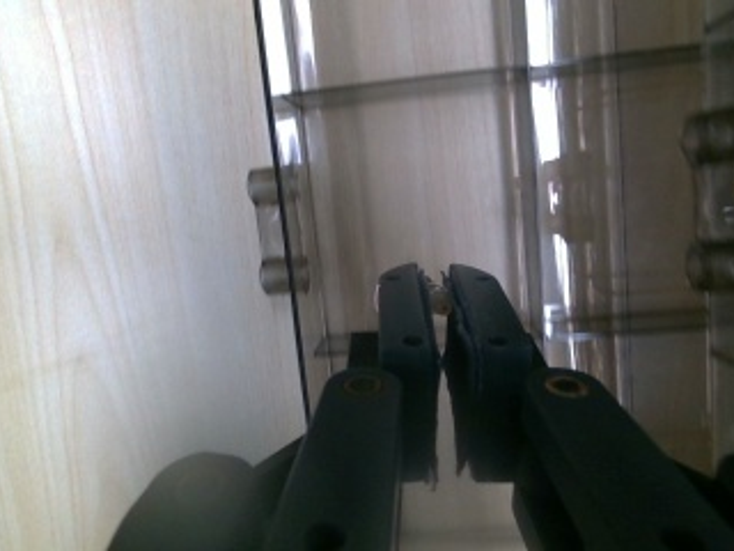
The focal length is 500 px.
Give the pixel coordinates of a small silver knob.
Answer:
[436, 299]

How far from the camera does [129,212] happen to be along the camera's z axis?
161 millimetres

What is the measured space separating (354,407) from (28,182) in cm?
15.2

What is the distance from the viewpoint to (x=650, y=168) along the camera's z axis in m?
0.141

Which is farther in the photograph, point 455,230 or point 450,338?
point 455,230

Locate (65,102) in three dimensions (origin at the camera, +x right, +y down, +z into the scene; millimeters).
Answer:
(-93, -54, 158)

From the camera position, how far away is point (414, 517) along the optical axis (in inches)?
6.56

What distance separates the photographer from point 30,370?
173mm

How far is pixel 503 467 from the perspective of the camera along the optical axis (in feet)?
0.250

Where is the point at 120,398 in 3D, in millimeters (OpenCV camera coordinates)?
(-83, 41, 171)

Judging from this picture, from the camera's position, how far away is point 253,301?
161 millimetres

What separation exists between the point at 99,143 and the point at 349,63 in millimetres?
82

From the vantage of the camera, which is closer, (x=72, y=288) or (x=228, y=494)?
(x=228, y=494)

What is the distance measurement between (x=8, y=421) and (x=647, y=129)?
0.747ft

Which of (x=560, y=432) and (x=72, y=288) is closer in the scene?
(x=560, y=432)

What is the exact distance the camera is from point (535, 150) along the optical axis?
144 millimetres

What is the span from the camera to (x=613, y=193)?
0.470 ft

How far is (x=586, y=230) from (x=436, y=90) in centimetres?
6.1
